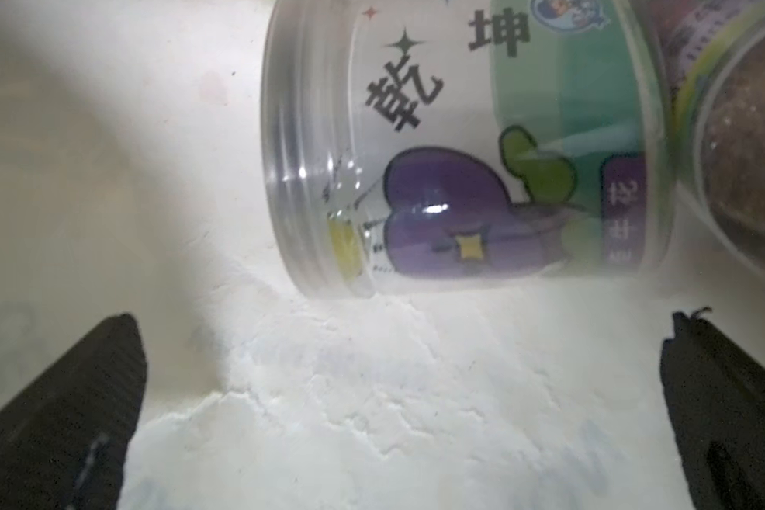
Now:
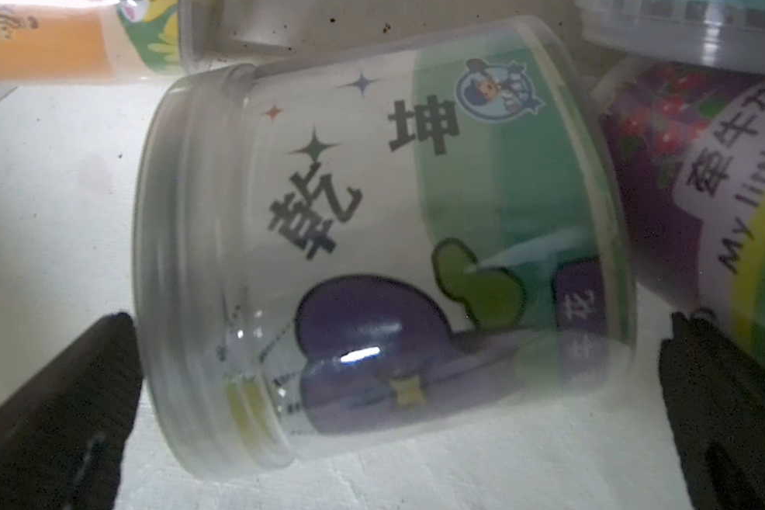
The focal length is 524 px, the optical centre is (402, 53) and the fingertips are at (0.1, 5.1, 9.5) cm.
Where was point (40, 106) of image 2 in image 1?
[171, 29]
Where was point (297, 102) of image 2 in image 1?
[391, 5]
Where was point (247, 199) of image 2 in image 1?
[348, 79]
